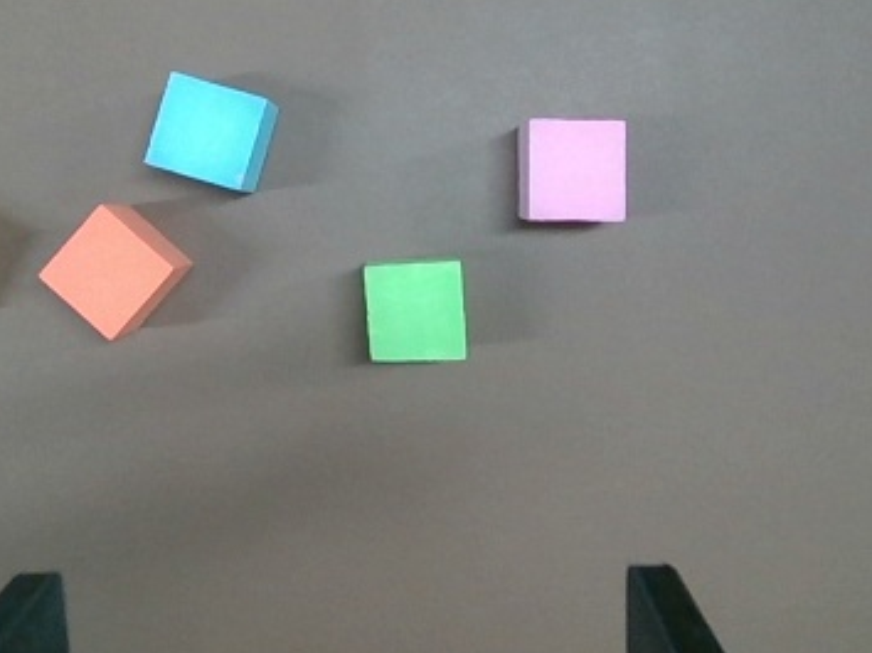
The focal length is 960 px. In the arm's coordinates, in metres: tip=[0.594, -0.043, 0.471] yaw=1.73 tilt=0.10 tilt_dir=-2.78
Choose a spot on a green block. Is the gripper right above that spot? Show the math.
Green block: pixel (415, 301)
Spot straight below the gripper: (401, 317)
Error right in the image ≈ 0.008 m
Error up in the image ≈ 0.009 m
Image right, in the arm's axes = (cos(yaw), sin(yaw)) = (cos(1.73), sin(1.73)) = (-0.159, 0.987)
Image up, in the arm's axes = (-sin(yaw), cos(yaw)) = (-0.987, -0.159)
Move = error right × image right + error up × image up = 0.008 × (-0.159, 0.987) + 0.009 × (-0.987, -0.159) = (-0.010, 0.006) m
New position = tip + move = (0.594, -0.043) + (-0.010, 0.006) = (0.584, -0.037) m
Length of the move = √((-0.010)² + 0.006²) = 0.012 m
Lined up (within 0.02 m)? 0.012 < 0.02, so yes
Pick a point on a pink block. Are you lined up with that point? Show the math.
Pink block: pixel (572, 156)
Spot straight below the gripper: (401, 317)
Error right in the image ≈ 0.105 m
Error up in the image ≈ 0.094 m
Image right, in the arm's axes = (cos(yaw), sin(yaw)) = (cos(1.73), sin(1.73)) = (-0.159, 0.987)
Image up, in the arm's axes = (-sin(yaw), cos(yaw)) = (-0.987, -0.159)
Move = error right × image right + error up × image up = 0.105 × (-0.159, 0.987) + 0.094 × (-0.987, -0.159) = (-0.109, 0.089) m
New position = tip + move = (0.594, -0.043) + (-0.109, 0.089) = (0.485, 0.046) m
Length of the move = √((-0.109)² + 0.089²) = 0.141 m
Lined up (within 0.02 m)? 0.141 ≥ 0.02, so no
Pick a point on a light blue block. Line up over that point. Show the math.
Light blue block: pixel (213, 131)
Spot straight below the gripper: (401, 317)
Error right in the image ≈ -0.112 m
Error up in the image ≈ 0.113 m
Image right, in the arm's axes = (cos(yaw), sin(yaw)) = (cos(1.73), sin(1.73)) = (-0.159, 0.987)
Image up, in the arm's axes = (-sin(yaw), cos(yaw)) = (-0.987, -0.159)
Move = error right × image right + error up × image up = -0.112 × (-0.159, 0.987) + 0.113 × (-0.987, -0.159) = (-0.094, -0.129) m
New position = tip + move = (0.594, -0.043) + (-0.094, -0.129) = (0.500, -0.172) m
Length of the move = √((-0.094)² + (-0.129)²) = 0.160 m
Already lined up (within 0.02 m)? 0.160 ≥ 0.02, so no
